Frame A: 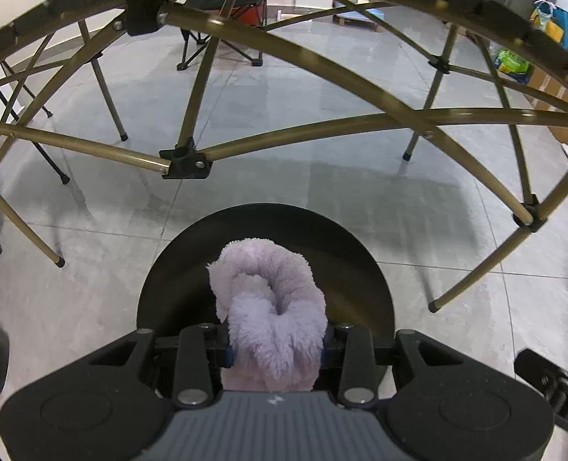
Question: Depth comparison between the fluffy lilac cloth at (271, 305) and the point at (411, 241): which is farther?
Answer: The point at (411, 241)

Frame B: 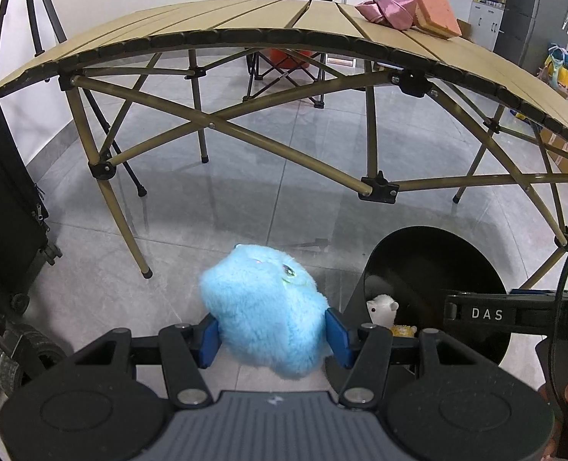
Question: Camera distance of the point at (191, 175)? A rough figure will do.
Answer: About 81 centimetres

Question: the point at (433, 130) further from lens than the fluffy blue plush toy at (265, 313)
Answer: Yes

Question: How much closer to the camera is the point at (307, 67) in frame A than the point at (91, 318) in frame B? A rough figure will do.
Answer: 35 centimetres

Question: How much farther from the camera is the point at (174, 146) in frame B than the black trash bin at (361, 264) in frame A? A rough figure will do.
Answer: 66 centimetres

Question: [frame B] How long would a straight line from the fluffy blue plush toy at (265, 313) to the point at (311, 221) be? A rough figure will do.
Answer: About 60 centimetres

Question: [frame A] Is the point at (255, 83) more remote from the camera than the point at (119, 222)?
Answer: Yes

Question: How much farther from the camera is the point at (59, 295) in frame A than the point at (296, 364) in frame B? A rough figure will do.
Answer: 35 centimetres

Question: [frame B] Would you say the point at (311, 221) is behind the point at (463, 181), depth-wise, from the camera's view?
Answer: Yes

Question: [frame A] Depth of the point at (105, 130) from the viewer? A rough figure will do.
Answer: About 77 centimetres

